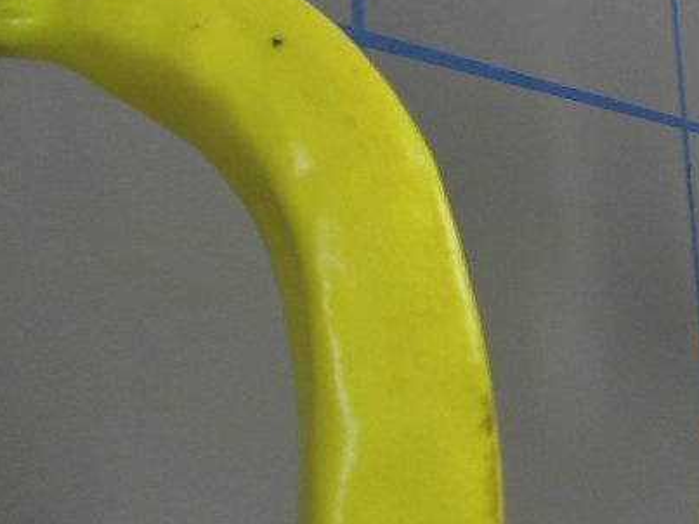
is the surface at x=276, y=162 nearer to camera compared to the surface at x=437, y=80
Yes.

How far away from the viewer does the surface at x=238, y=342 sit (inches)?
15.6

Is the surface at x=496, y=144 nearer than 50 inches to the camera or not?
Yes.

